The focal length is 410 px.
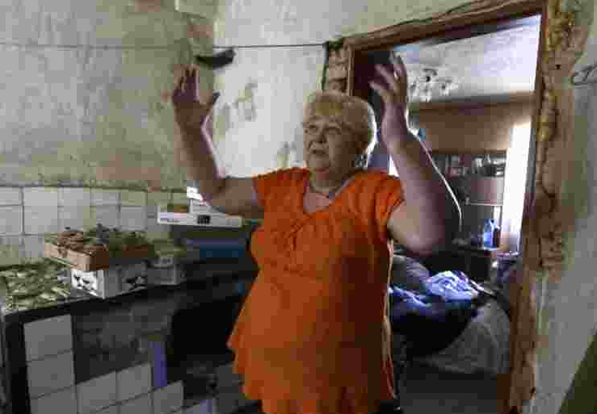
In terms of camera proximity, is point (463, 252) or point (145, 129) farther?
point (463, 252)

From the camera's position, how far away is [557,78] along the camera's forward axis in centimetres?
105

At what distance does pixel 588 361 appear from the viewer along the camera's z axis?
0.59 m

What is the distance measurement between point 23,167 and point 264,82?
1164mm

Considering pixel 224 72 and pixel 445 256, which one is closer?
pixel 224 72

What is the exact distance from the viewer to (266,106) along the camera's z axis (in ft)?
6.78

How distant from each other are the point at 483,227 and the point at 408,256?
128cm

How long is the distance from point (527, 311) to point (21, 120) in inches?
85.3

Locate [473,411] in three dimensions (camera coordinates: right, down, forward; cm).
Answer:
(94, 109, 209)

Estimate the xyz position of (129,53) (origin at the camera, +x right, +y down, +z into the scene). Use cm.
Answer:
(-86, -79, 215)

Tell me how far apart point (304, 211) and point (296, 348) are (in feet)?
1.03

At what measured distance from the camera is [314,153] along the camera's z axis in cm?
97

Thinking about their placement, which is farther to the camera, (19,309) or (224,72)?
(224,72)

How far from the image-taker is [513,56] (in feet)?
8.76

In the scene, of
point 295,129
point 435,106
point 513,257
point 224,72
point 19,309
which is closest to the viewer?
point 19,309

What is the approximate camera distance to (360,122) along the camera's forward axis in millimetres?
959

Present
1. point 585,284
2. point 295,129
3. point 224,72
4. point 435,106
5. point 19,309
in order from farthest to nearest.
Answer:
1. point 435,106
2. point 224,72
3. point 295,129
4. point 19,309
5. point 585,284

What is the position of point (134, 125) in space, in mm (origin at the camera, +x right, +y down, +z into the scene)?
(-853, -429, 2205)

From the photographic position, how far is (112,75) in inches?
83.4

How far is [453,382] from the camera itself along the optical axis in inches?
94.6

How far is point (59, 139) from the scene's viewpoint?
79.0 inches

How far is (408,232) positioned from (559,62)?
2.31 feet

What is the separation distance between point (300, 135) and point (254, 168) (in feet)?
1.25
